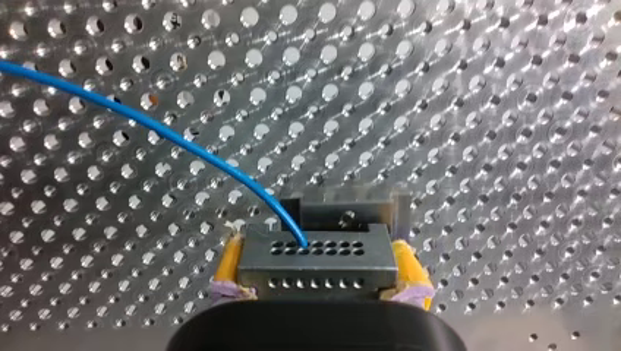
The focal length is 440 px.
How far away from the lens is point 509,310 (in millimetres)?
305

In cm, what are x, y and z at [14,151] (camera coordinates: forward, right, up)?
(25.6, -17.3, 2.1)

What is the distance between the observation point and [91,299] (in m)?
0.298

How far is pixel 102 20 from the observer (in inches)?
9.00

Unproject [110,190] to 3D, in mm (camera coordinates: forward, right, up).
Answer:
(267, -122, -2)

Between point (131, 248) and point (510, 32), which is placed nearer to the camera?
point (510, 32)

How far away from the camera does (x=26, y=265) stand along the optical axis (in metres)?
0.289

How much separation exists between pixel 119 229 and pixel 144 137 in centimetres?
6.4

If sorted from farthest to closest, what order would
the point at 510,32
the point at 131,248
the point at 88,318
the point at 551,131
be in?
the point at 88,318
the point at 131,248
the point at 551,131
the point at 510,32

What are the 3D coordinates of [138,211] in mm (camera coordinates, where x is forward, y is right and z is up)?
(273, -107, -14)

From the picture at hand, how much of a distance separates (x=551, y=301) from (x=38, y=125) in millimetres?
342

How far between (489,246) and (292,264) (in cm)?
20.2

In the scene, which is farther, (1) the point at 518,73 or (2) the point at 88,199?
(2) the point at 88,199

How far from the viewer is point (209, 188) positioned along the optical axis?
0.267m

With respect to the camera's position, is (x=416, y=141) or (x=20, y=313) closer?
(x=416, y=141)

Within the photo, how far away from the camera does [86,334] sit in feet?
1.018

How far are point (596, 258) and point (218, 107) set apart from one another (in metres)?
0.258

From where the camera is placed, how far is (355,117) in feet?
0.819

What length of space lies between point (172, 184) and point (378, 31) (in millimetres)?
148

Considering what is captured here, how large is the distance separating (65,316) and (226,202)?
0.145 m

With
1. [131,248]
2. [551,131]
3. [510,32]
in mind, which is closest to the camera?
[510,32]

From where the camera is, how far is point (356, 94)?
9.63 inches

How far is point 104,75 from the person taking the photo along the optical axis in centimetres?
24.0
